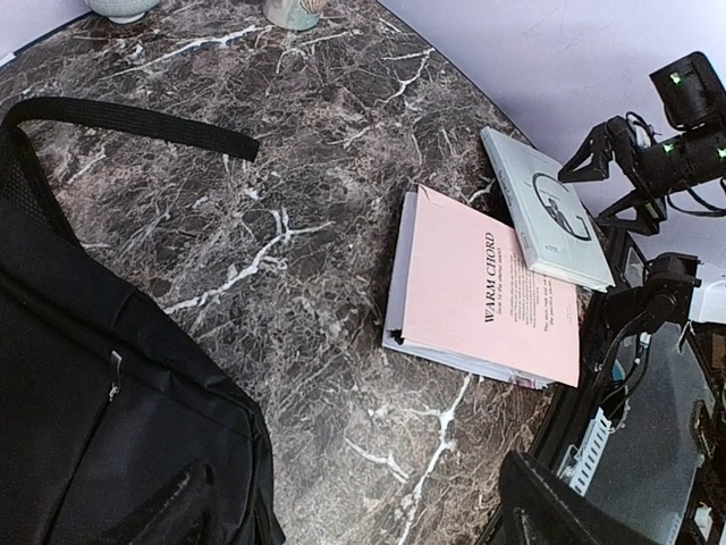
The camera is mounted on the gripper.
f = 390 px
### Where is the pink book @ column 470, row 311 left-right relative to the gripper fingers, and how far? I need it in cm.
Estimate: 9.7cm right.

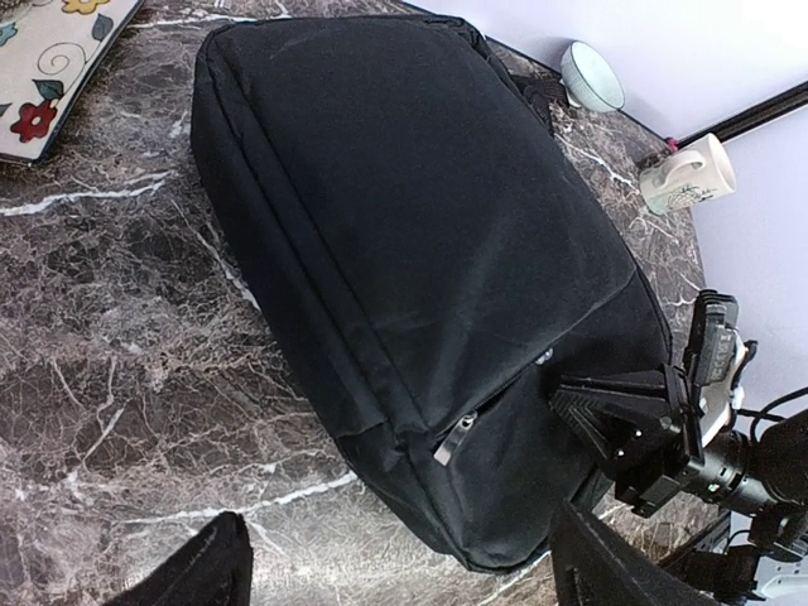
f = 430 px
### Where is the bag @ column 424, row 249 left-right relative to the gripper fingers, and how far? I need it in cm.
Estimate: 1.4cm right.

